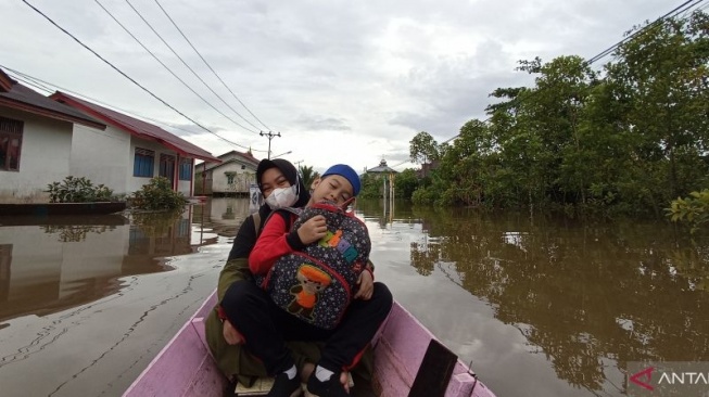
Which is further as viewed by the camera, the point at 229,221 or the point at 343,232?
the point at 229,221

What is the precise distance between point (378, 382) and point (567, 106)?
18.6 m

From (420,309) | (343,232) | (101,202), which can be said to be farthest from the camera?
(101,202)

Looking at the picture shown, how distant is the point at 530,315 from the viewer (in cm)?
409

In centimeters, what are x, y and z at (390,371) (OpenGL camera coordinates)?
(19, -93, -215)

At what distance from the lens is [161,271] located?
546cm

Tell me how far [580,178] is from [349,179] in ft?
56.0

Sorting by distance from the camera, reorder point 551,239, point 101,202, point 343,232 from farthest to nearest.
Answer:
point 101,202
point 551,239
point 343,232

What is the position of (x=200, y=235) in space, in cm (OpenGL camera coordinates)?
(-349, -85, -904)

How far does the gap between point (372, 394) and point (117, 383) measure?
1551mm

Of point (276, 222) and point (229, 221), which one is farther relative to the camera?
point (229, 221)

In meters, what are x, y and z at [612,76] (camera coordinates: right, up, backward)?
(8.63, 4.08, -13.35)

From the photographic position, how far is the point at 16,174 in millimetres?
11070

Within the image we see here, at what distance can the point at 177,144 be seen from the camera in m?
20.9

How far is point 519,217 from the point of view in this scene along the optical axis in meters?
17.2

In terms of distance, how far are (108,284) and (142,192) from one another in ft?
39.1

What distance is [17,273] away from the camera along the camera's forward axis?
4.88m

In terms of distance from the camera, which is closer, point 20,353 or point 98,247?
point 20,353

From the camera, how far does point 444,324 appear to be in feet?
12.4

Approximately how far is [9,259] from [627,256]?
9.81 m

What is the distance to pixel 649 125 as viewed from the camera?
12273 mm

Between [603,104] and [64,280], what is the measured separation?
15707 millimetres

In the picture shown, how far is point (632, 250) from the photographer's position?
7.81 metres
